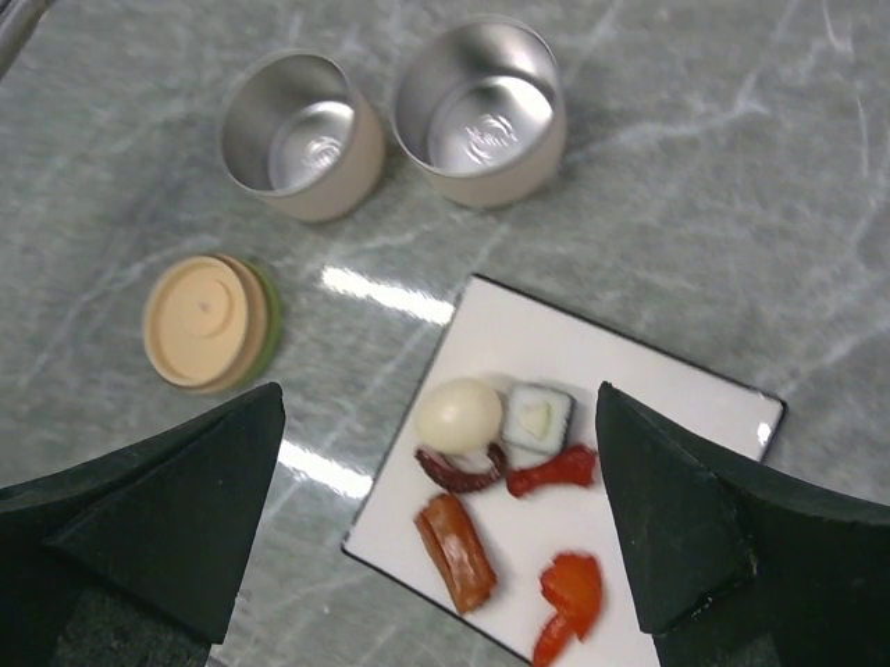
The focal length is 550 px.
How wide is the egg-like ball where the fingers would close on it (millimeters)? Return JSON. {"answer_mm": 57}
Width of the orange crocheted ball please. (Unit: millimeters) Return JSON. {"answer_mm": null}
